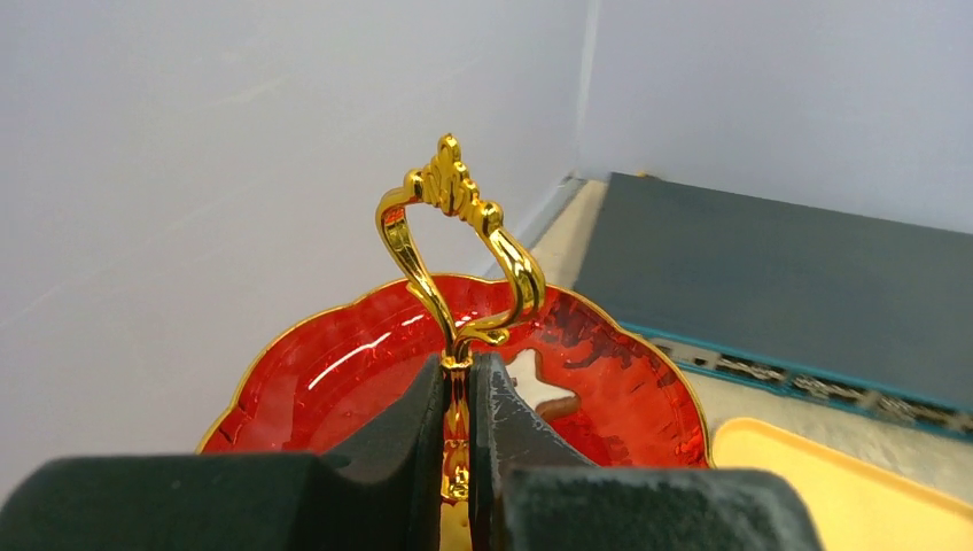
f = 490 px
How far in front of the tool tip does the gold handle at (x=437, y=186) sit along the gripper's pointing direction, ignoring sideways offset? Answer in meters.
0.009 meters
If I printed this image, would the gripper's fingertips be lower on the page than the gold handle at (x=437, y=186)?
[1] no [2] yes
[2]
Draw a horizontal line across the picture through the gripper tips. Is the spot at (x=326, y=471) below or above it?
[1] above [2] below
[2]
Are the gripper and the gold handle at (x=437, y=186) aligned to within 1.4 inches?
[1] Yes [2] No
[2]
